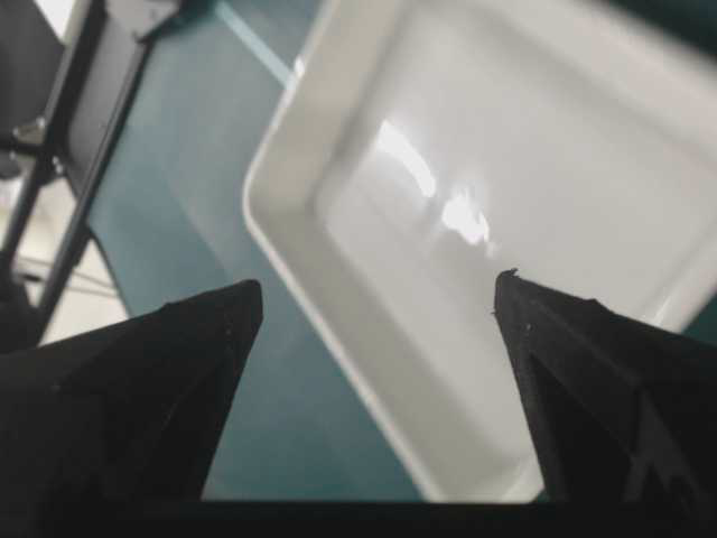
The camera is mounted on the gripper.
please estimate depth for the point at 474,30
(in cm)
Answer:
Roughly 42.2cm from the viewpoint.
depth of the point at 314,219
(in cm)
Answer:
The point at 314,219 sits about 51.5cm away.
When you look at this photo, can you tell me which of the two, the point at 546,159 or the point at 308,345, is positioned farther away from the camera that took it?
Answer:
The farther one is the point at 308,345.
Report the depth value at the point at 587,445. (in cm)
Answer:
That's 12.5cm.
